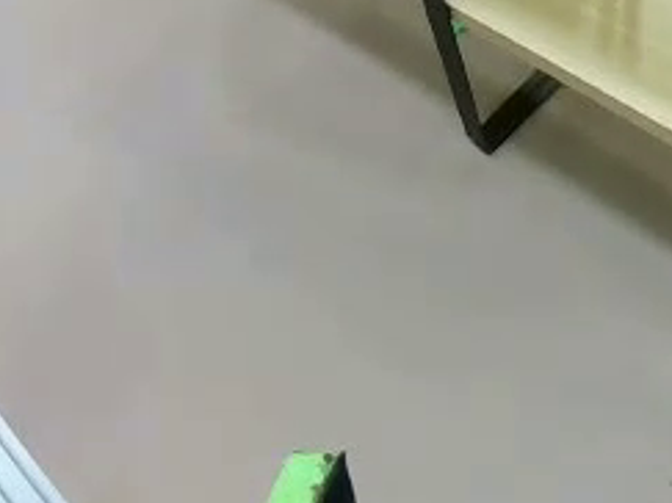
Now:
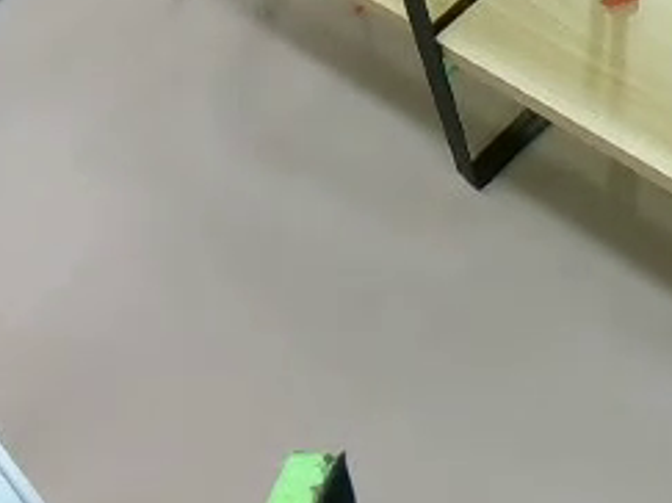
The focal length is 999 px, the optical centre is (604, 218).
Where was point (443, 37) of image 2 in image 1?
out of view
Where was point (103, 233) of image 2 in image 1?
[105, 205]
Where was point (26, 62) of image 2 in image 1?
[24, 33]
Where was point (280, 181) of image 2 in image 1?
[284, 148]
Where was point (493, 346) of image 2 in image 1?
[504, 315]
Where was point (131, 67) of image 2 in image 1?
[131, 36]
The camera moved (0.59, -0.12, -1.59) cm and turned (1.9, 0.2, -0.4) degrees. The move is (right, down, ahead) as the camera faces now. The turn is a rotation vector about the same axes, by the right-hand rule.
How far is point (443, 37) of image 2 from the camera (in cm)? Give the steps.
In image 1: out of view, so can't triangulate
Estimated depth ~ 62.6 cm
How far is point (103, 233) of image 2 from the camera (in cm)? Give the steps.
In image 1: (105, 205)
Lens distortion: too large to triangulate
Estimated depth ~ 75.8 cm
